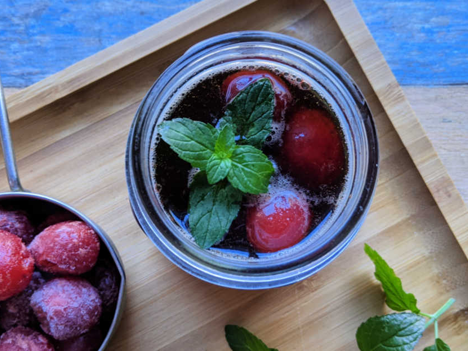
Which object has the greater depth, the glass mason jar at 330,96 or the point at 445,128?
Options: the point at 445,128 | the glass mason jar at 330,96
the point at 445,128
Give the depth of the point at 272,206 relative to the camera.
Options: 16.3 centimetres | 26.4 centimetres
26.4 centimetres
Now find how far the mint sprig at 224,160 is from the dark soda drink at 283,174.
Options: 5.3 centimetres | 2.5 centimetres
2.5 centimetres
